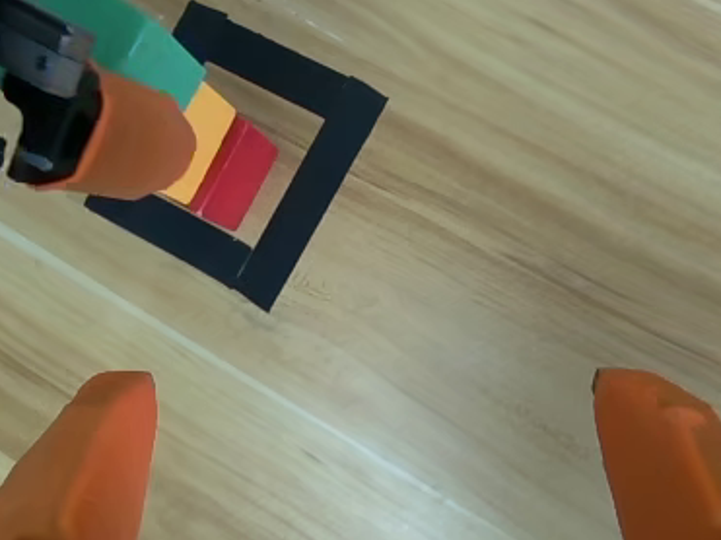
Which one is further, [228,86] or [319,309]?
[228,86]

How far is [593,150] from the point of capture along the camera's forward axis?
1.002ft

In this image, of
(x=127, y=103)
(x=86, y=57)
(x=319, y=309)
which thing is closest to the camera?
(x=86, y=57)

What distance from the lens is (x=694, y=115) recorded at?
0.300 m

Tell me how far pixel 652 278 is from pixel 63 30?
0.738 ft

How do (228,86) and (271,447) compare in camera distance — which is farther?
(228,86)

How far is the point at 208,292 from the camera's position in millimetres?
331

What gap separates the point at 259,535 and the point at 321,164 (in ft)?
0.522

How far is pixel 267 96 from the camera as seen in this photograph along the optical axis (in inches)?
13.24

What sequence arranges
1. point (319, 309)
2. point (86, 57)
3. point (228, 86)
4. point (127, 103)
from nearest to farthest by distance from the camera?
point (86, 57), point (127, 103), point (319, 309), point (228, 86)

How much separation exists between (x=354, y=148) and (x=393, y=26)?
5.3cm

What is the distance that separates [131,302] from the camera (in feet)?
1.107

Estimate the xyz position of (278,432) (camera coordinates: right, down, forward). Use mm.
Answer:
(-35, 69, 317)

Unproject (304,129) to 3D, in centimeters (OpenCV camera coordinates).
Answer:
(-2.4, -5.9, 33.1)

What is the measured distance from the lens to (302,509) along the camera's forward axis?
31.0 centimetres

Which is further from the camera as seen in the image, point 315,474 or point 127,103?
point 315,474

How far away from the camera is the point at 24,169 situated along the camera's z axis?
0.573ft

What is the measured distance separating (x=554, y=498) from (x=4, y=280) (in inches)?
10.36

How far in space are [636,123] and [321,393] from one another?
0.164 m

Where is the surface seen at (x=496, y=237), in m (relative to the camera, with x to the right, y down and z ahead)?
(0.054, -0.012, 0.309)

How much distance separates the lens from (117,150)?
189 mm

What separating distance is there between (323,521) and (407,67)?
0.628 ft

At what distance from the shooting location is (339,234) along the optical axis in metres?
0.322
